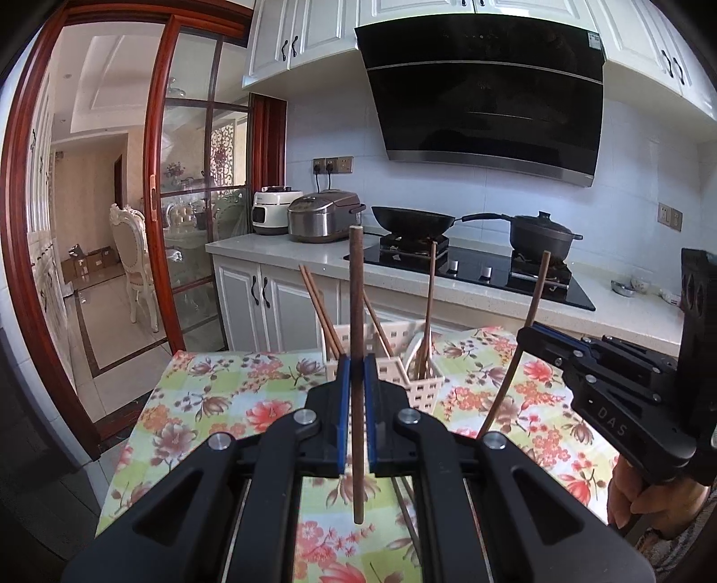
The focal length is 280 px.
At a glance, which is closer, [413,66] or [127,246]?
[413,66]

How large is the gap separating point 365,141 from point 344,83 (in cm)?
35.5

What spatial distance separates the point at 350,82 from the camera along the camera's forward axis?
43.31 inches

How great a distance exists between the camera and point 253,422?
37.1cm

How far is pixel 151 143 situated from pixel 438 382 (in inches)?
56.09

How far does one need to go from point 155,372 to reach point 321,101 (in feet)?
6.504

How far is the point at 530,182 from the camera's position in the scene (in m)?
0.938

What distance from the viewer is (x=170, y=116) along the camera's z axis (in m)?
0.925

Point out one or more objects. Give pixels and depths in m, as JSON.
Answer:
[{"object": "rice cooker", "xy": [325, 218], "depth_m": 1.108}, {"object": "wok", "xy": [412, 220], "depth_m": 0.868}, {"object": "flowered tablecloth", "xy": [233, 404], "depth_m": 0.400}, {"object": "lidded pot", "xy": [545, 236], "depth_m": 0.679}, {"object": "long-handled wooden utensil", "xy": [428, 314], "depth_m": 0.358}, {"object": "white perforated utensil basket", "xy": [395, 363], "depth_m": 0.300}]

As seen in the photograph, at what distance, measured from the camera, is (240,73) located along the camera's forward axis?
3.755 ft

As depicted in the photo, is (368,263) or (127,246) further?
(127,246)

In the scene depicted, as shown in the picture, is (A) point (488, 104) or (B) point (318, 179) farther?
(B) point (318, 179)

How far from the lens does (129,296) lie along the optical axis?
6.412 ft

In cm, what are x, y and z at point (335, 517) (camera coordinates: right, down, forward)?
(-2.5, 25.2, 23.8)

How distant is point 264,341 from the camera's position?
1204mm

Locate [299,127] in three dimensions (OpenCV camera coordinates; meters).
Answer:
(-0.347, -1.002, 1.413)

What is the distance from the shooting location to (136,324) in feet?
6.478

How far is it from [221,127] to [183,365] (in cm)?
138.3
